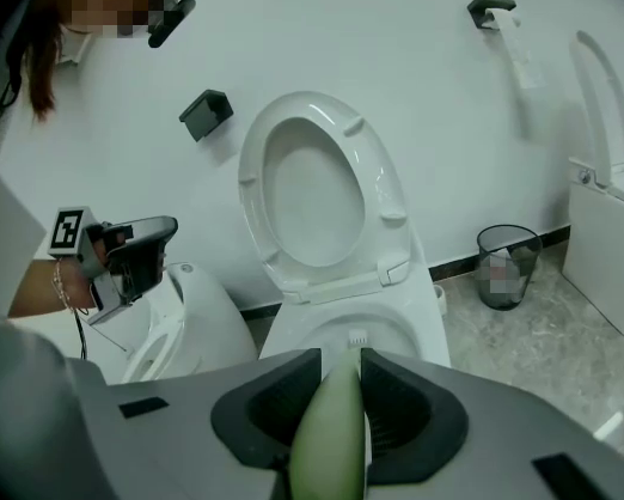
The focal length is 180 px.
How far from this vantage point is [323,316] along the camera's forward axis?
0.40m

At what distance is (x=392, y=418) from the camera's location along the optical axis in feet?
0.20

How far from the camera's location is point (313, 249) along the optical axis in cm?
42.0

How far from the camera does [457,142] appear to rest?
467mm

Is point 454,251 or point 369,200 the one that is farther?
point 454,251

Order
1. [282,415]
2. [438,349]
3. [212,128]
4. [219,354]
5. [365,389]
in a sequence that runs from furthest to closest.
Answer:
[219,354] → [212,128] → [438,349] → [365,389] → [282,415]

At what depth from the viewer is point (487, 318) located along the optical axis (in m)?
0.46

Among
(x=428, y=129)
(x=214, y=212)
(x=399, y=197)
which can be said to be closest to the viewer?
(x=399, y=197)

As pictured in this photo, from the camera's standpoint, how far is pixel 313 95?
307 millimetres

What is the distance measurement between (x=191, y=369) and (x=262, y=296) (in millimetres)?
555

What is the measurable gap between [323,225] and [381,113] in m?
0.46

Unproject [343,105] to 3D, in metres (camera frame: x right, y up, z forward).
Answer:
(0.051, 0.278, 0.295)

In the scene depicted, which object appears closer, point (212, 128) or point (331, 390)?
point (331, 390)

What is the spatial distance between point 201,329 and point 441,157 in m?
1.08

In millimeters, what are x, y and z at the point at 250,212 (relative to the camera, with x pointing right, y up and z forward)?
(-145, 88, 421)

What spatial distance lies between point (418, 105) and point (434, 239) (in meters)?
0.52

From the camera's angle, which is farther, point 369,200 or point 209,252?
point 209,252

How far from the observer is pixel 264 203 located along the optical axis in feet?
1.31

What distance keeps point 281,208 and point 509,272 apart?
74.9 cm

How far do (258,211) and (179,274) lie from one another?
498 millimetres

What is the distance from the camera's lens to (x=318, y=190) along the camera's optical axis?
15.91 inches

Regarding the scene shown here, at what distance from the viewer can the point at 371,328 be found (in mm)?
412

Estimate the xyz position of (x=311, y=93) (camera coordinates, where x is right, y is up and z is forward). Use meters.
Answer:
(-0.012, 0.316, 0.308)
